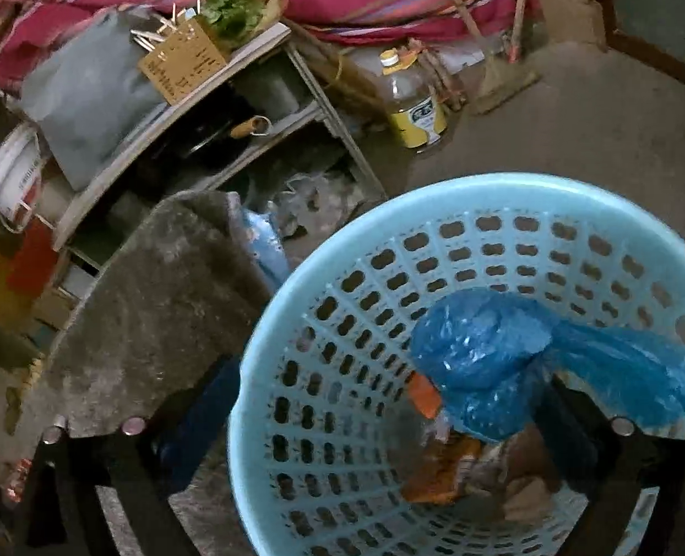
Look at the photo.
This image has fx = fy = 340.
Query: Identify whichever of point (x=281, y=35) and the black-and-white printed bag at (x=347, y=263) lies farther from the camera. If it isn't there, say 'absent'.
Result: absent
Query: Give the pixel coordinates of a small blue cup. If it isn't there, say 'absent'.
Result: absent
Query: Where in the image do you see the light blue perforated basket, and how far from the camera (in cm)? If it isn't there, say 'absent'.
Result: (x=320, y=335), 21.1 cm
